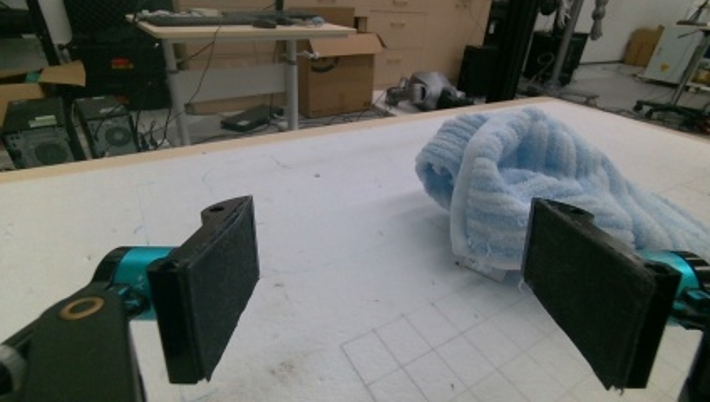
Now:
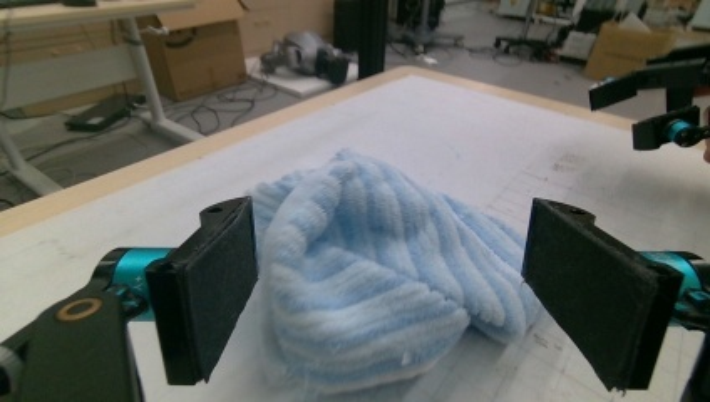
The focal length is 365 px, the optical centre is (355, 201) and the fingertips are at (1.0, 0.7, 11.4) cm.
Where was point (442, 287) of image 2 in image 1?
[611, 213]
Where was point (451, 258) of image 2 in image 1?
[619, 197]
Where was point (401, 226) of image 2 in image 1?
[574, 167]
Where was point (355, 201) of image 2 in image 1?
[539, 138]
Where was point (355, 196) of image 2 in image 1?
[540, 133]
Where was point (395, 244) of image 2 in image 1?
[566, 179]
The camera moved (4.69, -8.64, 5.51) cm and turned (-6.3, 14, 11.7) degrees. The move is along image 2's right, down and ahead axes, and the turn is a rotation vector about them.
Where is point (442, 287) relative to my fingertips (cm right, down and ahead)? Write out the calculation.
Match in image 1: (611, 213)
Lens distortion: small
Corrected for the turn = (611, 213) rotated by (6.3, -14, -11.7) degrees = (491, 136)
Parallax in y = 136 - 287 = -151 px
Pixels from centre = 136 - 201 = -65 px
Depth = (focal length · move down - pixels from centre · move ahead) / parallax = (365 · (-8.64) - (-65) · 5.51) / (-151) = (-3153.6 - (-358.15)) / (-151) = -2795.45 / (-151) = 18.5 cm
Right of the camera = (x - centre x) · depth / focal length = (442 - 355) · 18.5 / 365 = 4.4 cm
Down from the camera = (y - centre y) · depth / focal length = (287 - 201) · 18.5 / 365 = 4.4 cm
Offset = (right, down, depth) - fingertips = (4.4, 4.4, 18.5) - (1.0, 0.7, 11.4) = (3.4, 3.7, 7.1) cm
Between the fingers? no
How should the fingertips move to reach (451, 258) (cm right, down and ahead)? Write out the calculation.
Match in image 1: (619, 197)
Lens distortion: small
Corrected for the turn = (619, 197) rotated by (6.3, -14, -11.7) degrees = (495, 121)
Parallax in y = 121 - 258 = -137 px
Pixels from centre = 121 - 201 = -80 px
Depth = (focal length · move down - pixels from centre · move ahead) / parallax = (365 · (-8.64) - (-80) · 5.51) / (-137) = (-3153.6 - (-440.8)) / (-137) = -2712.8 / (-137) = 19.8 cm
Right of the camera = (x - centre x) · depth / focal length = (451 - 355) · 19.8 / 365 = 5.2 cm
Down from the camera = (y - centre y) · depth / focal length = (258 - 201) · 19.8 / 365 = 3.1 cm
Offset = (right, down, depth) - fingertips = (5.2, 3.1, 19.8) - (1.0, 0.7, 11.4) = (4.2, 2.4, 8.4) cm
Between the fingers? no
